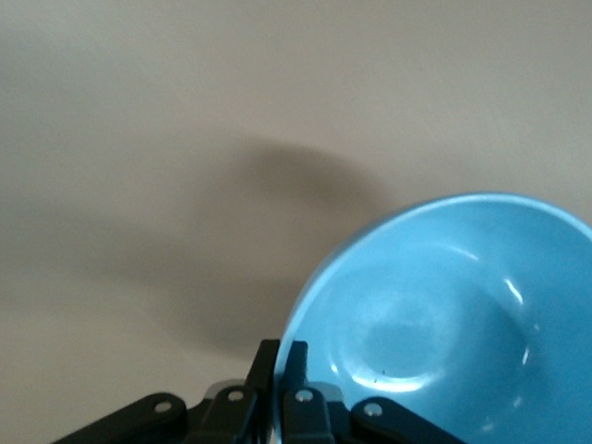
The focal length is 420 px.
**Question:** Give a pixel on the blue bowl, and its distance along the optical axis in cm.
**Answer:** (x=476, y=327), 18.9 cm

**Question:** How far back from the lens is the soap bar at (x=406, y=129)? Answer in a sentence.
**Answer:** I'd need a view that shows the soap bar, and this one doesn't.

